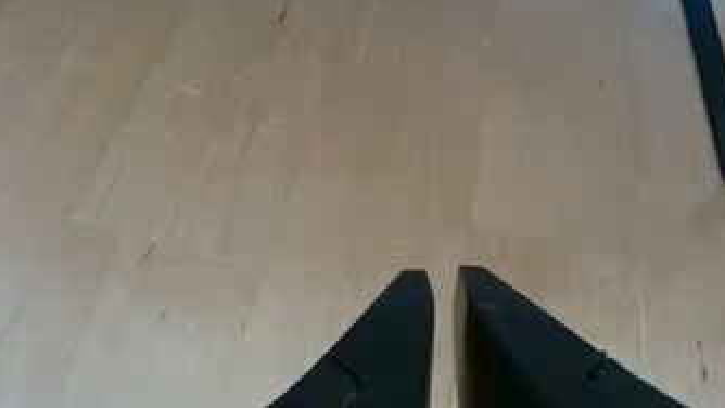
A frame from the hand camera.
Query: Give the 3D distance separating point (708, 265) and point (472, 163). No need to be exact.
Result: 69mm.
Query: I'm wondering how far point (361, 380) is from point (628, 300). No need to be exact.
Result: 128mm.
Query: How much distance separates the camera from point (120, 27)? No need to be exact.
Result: 206mm.
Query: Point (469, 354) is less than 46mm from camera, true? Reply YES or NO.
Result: NO.
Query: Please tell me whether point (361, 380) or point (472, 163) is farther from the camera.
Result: Point (472, 163).
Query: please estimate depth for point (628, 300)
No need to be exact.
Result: 177mm.
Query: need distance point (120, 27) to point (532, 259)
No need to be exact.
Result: 135mm.
